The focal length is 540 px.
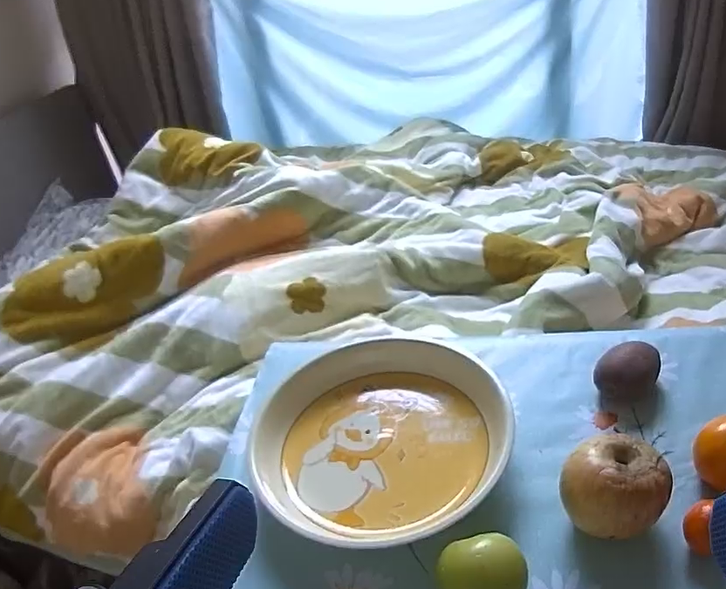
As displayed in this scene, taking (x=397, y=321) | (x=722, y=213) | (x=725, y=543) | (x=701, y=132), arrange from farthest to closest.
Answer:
(x=701, y=132)
(x=722, y=213)
(x=397, y=321)
(x=725, y=543)

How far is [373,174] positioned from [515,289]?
0.436 metres

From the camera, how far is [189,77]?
57.69 inches

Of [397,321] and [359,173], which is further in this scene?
[359,173]

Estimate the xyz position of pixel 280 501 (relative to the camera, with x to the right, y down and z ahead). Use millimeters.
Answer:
(-64, 145, 363)

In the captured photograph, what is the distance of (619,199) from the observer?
3.062ft

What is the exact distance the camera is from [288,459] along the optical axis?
1.354 feet

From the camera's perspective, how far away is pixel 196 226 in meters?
0.979

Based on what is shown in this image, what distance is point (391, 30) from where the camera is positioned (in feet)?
4.878

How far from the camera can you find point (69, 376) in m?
0.802

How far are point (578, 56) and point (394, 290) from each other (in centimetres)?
107.6

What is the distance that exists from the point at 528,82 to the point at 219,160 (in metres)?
0.956

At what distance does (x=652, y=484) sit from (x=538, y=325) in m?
0.393

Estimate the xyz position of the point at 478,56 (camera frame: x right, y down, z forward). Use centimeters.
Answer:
(31.7, -72.7, 148.9)

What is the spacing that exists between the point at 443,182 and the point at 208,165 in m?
0.528

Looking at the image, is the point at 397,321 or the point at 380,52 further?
the point at 380,52

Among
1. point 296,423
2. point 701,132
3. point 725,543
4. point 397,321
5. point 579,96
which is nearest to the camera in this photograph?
point 725,543

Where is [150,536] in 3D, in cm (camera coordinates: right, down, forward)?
(-31.0, 31.9, 64.9)

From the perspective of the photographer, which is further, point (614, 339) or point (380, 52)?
point (380, 52)

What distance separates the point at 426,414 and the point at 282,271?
1.800ft

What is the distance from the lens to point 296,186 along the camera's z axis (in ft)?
3.355

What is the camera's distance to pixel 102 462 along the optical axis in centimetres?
71.3

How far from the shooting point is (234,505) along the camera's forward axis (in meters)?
0.106
